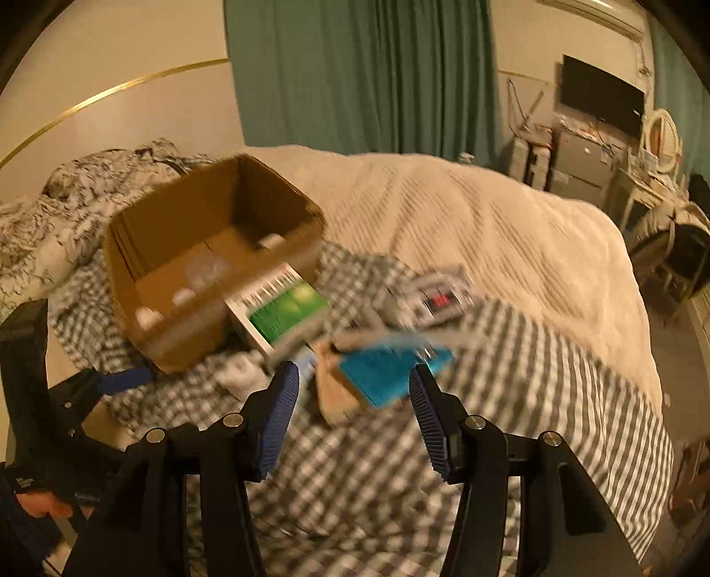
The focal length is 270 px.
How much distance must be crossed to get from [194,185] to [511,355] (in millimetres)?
493

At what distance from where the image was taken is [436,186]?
0.506 metres

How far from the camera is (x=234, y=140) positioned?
0.992 meters

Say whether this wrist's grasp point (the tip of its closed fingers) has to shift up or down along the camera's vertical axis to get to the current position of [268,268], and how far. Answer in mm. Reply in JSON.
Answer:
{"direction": "up", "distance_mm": 69}

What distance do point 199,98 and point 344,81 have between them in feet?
3.619

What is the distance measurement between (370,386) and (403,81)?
8.265ft

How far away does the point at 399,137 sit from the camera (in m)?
2.184

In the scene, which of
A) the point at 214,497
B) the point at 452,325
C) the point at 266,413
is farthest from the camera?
the point at 452,325

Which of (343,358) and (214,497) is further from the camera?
(343,358)

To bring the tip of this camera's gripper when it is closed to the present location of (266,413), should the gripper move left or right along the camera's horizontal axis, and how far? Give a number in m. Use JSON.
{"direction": "left", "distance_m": 0.031}

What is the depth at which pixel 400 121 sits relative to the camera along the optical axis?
2076 mm

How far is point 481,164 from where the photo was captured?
188.5 centimetres

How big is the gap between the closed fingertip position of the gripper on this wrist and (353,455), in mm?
139

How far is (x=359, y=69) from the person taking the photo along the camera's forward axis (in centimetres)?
149.0

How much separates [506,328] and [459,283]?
77mm

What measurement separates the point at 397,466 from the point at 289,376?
15.5 centimetres

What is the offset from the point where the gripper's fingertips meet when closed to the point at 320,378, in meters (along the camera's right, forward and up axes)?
(-0.036, 0.135, -0.044)

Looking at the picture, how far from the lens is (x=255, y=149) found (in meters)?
0.933

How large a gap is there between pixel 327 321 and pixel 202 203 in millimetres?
295

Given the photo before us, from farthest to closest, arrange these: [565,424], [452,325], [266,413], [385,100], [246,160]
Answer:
1. [385,100]
2. [246,160]
3. [452,325]
4. [565,424]
5. [266,413]

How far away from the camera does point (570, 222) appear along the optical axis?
425 mm

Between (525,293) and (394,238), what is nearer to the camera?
(525,293)

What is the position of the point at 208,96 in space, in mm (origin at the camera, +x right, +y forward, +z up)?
(-601, 776, 831)

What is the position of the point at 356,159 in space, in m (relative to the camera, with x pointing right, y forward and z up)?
(0.006, 0.701, 0.388)

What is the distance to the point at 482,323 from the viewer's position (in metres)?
0.285

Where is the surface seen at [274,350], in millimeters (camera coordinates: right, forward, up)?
(-80, 263, -53)
